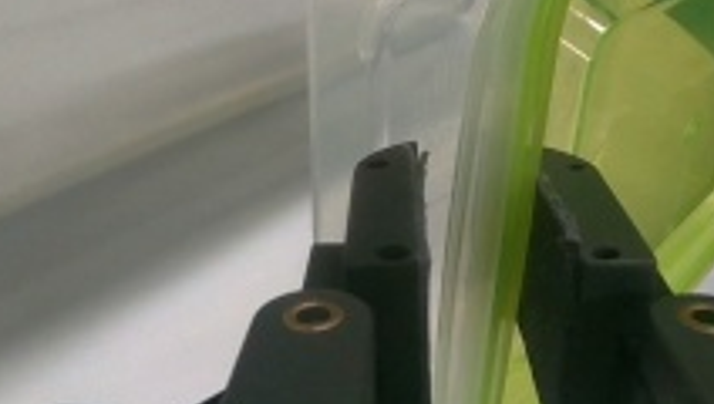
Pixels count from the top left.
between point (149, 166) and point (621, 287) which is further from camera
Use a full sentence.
Comparing point (149, 166) with point (621, 287), the object at greater depth is point (149, 166).

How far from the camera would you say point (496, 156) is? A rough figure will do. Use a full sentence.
Seen from the camera, point (496, 156) lies at a depth of 4 in.

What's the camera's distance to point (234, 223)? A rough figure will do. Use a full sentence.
From the lens, point (234, 223) is about 11 in away.

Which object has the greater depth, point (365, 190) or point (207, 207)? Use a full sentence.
Of point (365, 190) and point (207, 207), the more distant from the viewpoint is point (207, 207).

